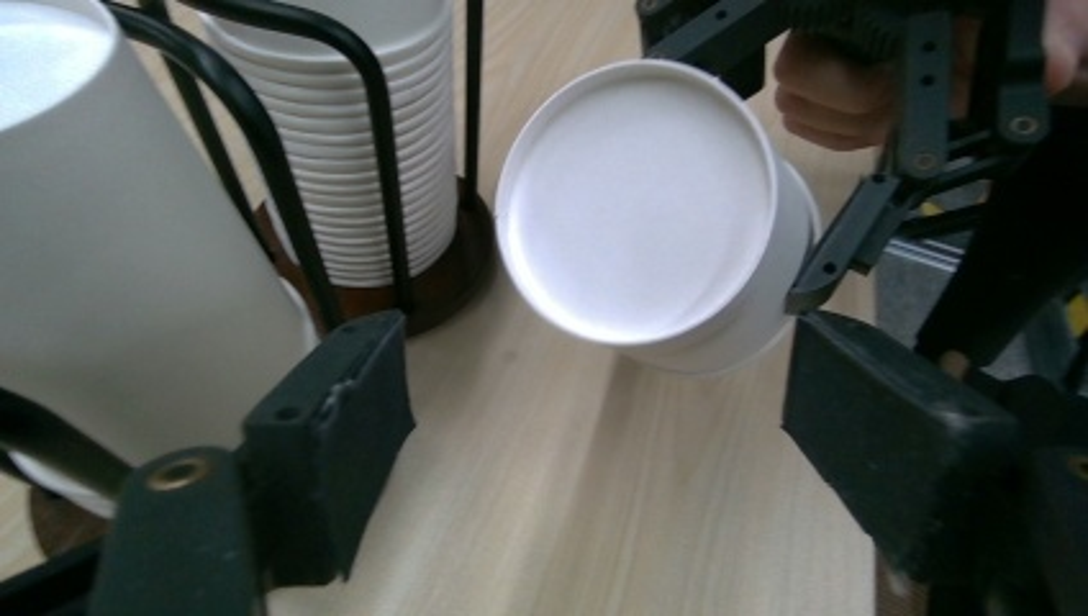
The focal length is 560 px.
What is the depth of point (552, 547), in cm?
18.6
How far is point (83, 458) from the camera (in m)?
0.091
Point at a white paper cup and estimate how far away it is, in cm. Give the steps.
Pixel: (655, 206)
Endpoints: (607, 344), (712, 77)
Size in the image = √((712 - 607)² + (344 - 77)²) = 287 px
Real size ≈ 5.3 cm
Distance from the camera = focal length × real size / size in the image = 560 × 5.3 / 287 = 10.3 cm
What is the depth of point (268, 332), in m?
0.139
